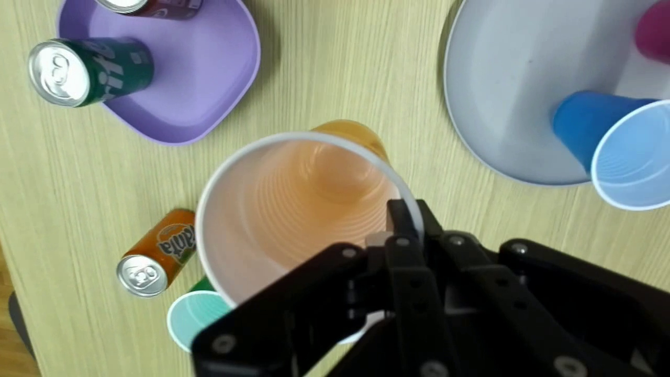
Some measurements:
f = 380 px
### The length of the green can at (87, 71) is what (centimeters)?
11 centimetres

### To grasp the green can at (87, 71), what opening width is needed (centimeters)?
6 centimetres

### The purple plate at (205, 47) and the green can at (87, 71): distance (centimeters)?
12 centimetres

